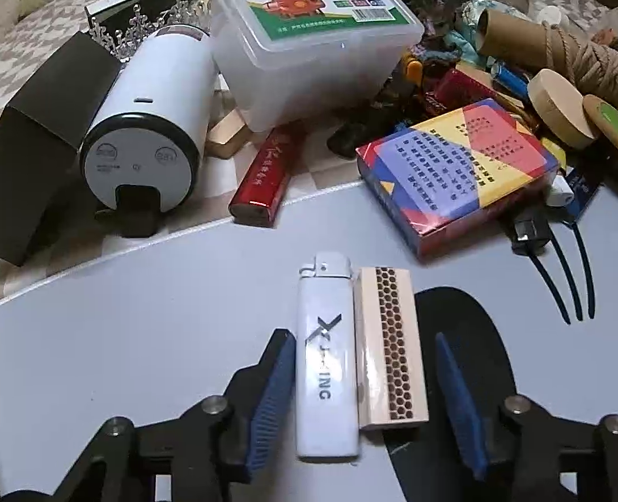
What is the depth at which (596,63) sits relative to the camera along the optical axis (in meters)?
0.180

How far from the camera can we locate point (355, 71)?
167 millimetres

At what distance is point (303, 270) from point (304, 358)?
36 millimetres

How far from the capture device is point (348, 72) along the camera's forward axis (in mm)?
165

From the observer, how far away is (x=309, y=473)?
0.327 ft

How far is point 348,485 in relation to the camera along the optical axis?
3.80 inches

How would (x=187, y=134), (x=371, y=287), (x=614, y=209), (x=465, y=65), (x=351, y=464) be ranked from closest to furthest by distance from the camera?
1. (x=351, y=464)
2. (x=371, y=287)
3. (x=187, y=134)
4. (x=614, y=209)
5. (x=465, y=65)

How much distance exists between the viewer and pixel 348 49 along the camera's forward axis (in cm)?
14.6

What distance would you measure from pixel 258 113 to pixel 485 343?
0.156 metres

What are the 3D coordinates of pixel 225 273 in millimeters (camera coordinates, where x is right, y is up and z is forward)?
(-36, -10, 147)

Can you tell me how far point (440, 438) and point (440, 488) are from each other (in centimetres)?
1.9

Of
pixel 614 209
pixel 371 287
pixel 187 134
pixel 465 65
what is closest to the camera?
pixel 371 287

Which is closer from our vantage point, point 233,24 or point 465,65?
point 233,24

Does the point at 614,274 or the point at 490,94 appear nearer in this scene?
the point at 614,274

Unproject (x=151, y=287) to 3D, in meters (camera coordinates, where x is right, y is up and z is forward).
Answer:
(-0.071, -0.016, 0.144)

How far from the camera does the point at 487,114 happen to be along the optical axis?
157mm

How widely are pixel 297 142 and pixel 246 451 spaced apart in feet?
0.526

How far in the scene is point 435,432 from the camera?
4.12 inches

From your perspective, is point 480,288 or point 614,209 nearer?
point 480,288

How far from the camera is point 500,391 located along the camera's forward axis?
0.250 ft

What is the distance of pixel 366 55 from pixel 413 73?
0.069 meters

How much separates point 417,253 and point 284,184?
7.3 centimetres

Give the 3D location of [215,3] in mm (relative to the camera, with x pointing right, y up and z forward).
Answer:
(-57, 134, 151)
